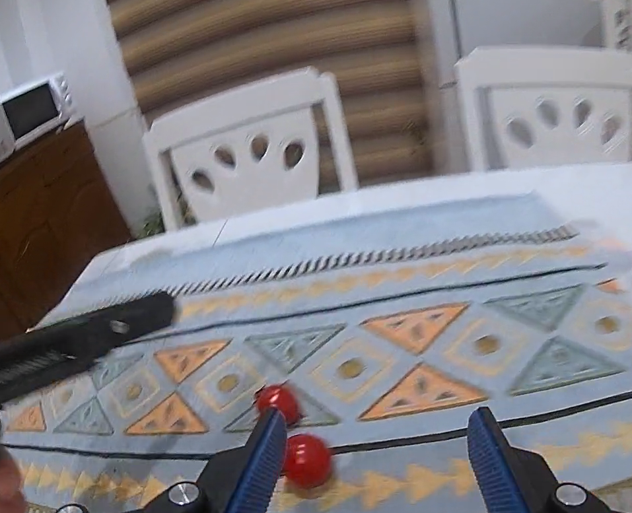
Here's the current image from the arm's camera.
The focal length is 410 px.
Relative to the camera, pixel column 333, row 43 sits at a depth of 1.55 meters.
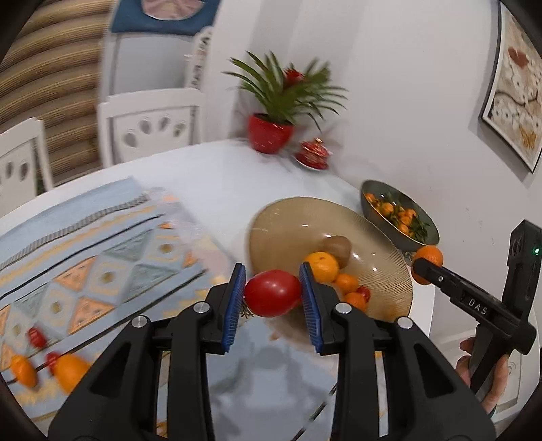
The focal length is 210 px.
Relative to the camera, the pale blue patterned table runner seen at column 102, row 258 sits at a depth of 0.22 meters.
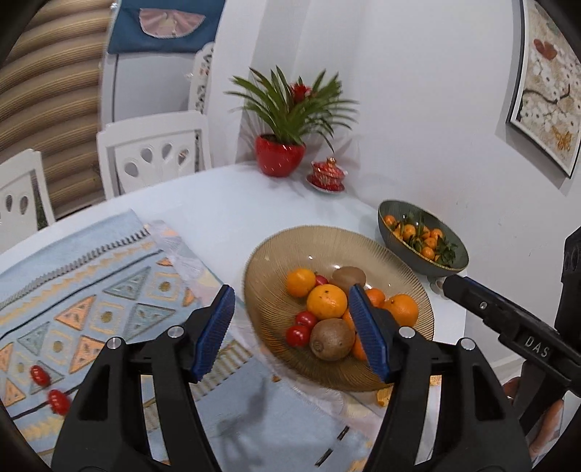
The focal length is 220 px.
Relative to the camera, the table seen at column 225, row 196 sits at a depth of 0.53 meters.
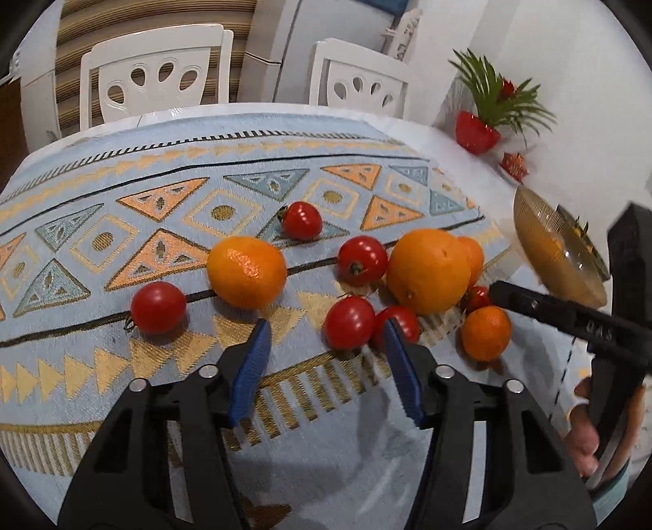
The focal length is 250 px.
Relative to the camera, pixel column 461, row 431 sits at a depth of 0.05 meters.
